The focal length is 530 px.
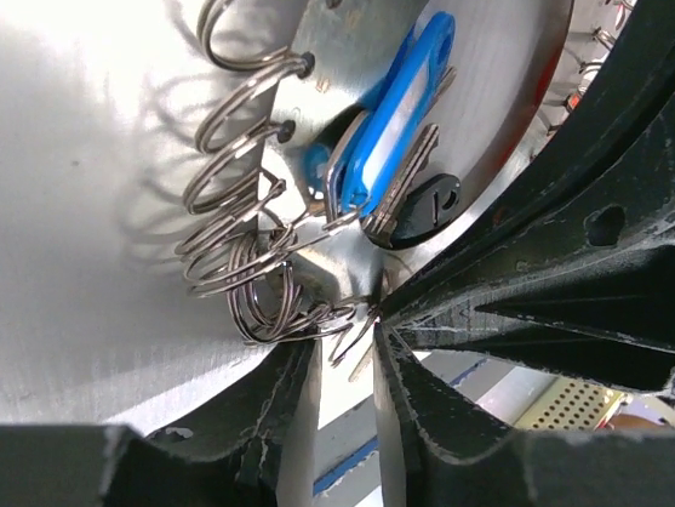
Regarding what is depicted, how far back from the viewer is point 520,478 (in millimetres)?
31

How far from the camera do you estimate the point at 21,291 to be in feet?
0.290

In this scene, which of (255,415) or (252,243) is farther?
(252,243)

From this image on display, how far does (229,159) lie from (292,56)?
2.2cm

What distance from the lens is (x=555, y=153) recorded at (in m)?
0.117

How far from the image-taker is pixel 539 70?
17.7 cm

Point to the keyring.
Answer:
(235, 232)

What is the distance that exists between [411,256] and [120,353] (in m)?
0.098

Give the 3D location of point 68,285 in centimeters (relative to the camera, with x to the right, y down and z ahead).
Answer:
(-4.8, 0.6, 9.4)

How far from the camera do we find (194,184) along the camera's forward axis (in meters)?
0.098

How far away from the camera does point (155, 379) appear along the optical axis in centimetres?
12.5

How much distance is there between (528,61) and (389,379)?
121mm

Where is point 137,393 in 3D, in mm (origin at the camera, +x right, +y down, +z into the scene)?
(-47, 33, 123)

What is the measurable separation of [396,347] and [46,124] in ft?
0.261

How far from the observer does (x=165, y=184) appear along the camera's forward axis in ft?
0.318

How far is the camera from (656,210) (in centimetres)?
8.9

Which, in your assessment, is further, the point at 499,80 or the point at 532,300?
the point at 499,80

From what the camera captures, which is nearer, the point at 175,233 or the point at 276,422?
the point at 276,422
